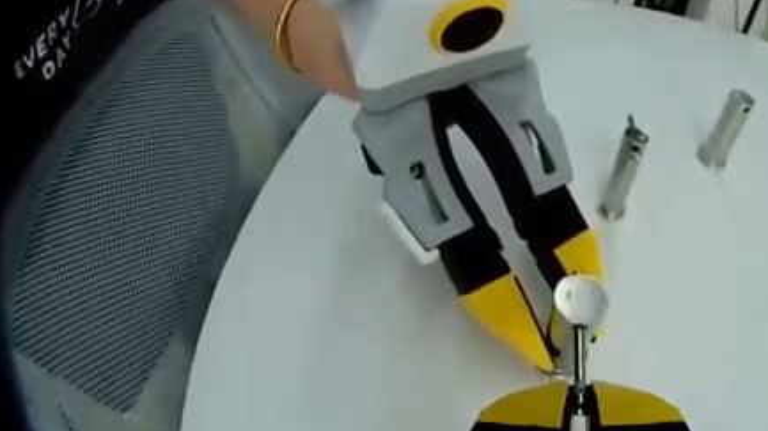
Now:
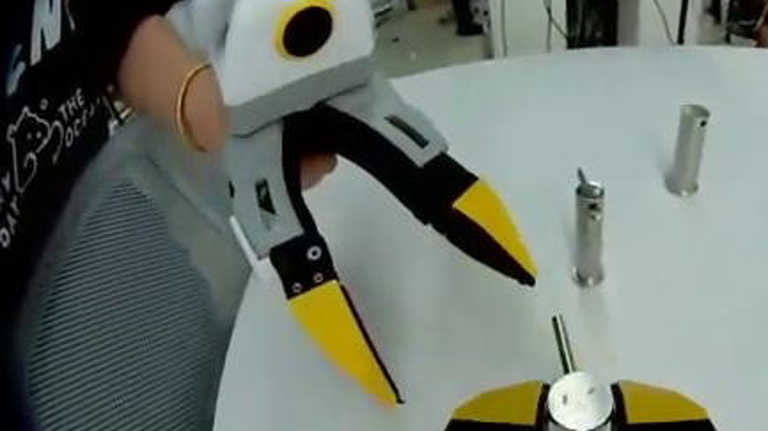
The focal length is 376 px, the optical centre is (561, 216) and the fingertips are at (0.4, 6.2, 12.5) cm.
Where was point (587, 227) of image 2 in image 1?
[625, 165]
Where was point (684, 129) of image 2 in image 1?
[729, 111]
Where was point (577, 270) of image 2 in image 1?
[602, 202]
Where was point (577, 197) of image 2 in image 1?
[624, 137]
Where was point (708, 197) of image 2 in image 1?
[732, 178]
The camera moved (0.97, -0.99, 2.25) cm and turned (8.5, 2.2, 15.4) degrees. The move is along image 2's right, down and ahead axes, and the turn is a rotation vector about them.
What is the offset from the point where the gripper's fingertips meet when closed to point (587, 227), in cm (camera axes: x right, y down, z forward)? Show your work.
Match in image 1: (625, 165)
Lens distortion: too large to triangulate
Depth by eye ~ 17.9 cm
Right of the camera = (x - centre x) * depth / focal length = (587 - 561) * 17.9 / 376 = 1.2 cm
Down from the camera = (y - centre y) * depth / focal length = (227 - 216) * 17.9 / 376 = 0.5 cm
Offset = (right, down, depth) - fingertips = (1.2, 0.5, 17.9) - (0.4, 6.2, 12.5) = (0.8, -5.7, 5.4) cm
Would closing now pinch that exact spot? no
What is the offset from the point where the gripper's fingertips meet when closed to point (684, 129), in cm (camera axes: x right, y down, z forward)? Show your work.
Match in image 1: (729, 111)
Lens distortion: too large to triangulate
Depth by eye ~ 23.2 cm
Right of the camera ~ 8.1 cm
Down from the camera ~ -5.7 cm
Offset = (right, down, depth) - fingertips = (8.1, -5.7, 23.2) - (0.4, 6.2, 12.5) = (7.7, -11.9, 10.7) cm
Would closing now pinch that exact spot? no
